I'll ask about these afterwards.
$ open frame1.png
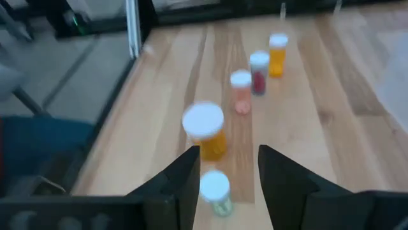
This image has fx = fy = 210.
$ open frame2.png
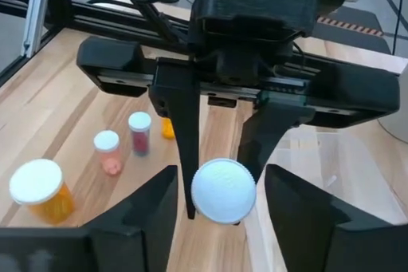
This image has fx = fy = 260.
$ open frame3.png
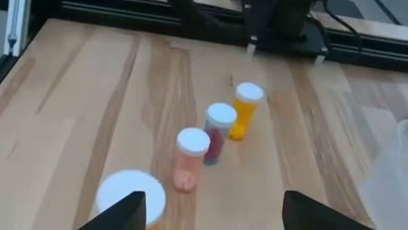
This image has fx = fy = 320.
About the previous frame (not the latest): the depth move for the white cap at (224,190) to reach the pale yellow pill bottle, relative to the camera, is farther
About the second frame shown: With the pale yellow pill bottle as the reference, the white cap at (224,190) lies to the right in the picture.
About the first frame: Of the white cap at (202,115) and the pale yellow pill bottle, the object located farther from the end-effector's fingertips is the pale yellow pill bottle.
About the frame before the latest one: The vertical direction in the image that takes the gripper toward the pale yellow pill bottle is down.
